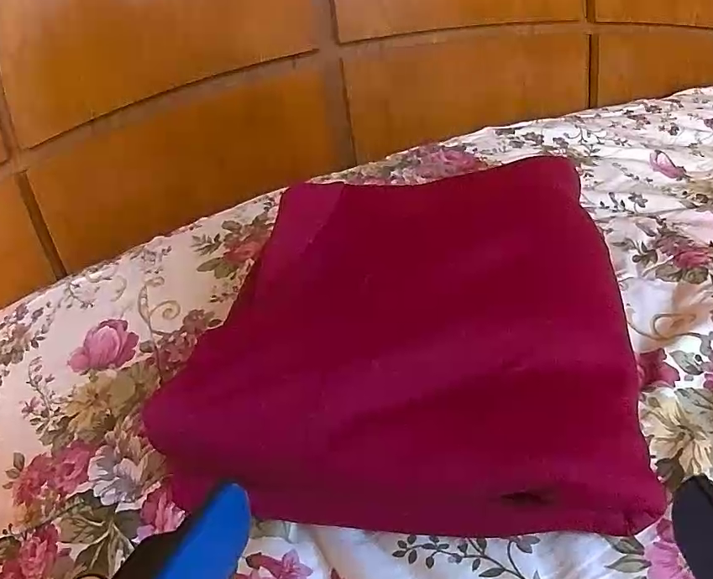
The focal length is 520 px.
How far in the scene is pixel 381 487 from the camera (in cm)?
17.3

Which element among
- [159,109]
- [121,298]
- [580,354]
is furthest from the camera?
[159,109]

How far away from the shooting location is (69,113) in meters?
0.49

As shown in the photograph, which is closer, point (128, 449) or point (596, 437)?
point (596, 437)

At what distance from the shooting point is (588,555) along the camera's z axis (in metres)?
0.17

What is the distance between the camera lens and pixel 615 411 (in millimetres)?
174

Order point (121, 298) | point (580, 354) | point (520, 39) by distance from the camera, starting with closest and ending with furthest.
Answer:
point (580, 354) → point (121, 298) → point (520, 39)

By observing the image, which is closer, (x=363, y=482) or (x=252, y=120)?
(x=363, y=482)

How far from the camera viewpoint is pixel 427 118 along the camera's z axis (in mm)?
641

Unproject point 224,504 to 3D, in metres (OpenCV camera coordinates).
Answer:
(-0.030, 0.045, 0.101)

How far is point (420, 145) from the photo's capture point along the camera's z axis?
597 millimetres

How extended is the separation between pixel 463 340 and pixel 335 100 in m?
0.47

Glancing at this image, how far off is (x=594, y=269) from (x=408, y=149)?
0.39 metres

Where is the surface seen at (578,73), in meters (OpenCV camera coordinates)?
(0.312, -0.330, 0.669)

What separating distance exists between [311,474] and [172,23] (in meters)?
0.51

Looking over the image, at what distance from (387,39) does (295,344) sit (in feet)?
1.62

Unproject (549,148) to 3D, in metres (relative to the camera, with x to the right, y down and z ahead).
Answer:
(0.215, -0.167, 0.549)

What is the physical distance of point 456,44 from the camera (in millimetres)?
601

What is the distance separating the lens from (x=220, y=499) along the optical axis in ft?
0.33

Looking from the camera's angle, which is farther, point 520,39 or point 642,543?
point 520,39

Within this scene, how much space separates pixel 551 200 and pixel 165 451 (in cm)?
24.3

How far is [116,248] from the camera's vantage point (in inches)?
22.93

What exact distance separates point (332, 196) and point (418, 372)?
0.17 metres
